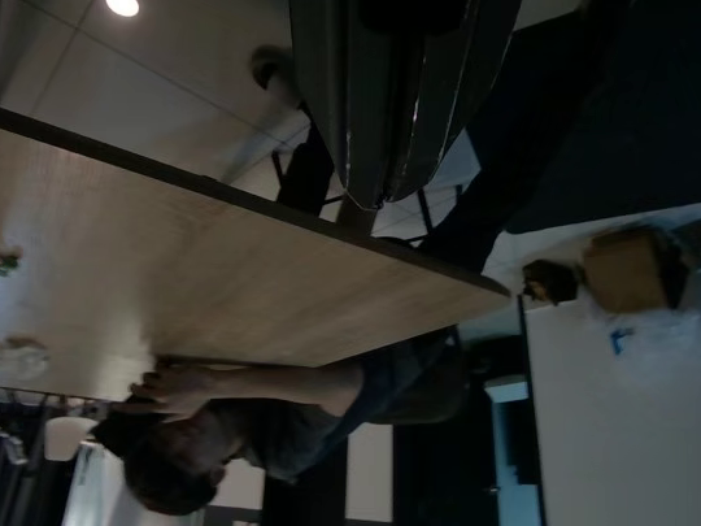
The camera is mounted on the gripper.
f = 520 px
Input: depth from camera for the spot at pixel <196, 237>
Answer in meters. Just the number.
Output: 0.438
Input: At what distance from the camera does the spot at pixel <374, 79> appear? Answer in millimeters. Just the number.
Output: 73
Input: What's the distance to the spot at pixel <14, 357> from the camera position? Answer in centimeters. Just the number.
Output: 87.6
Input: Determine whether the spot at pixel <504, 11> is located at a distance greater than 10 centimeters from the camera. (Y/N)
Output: N
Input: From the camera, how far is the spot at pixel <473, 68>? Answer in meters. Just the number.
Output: 0.074
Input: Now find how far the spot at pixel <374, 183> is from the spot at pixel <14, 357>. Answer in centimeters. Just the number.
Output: 99.0
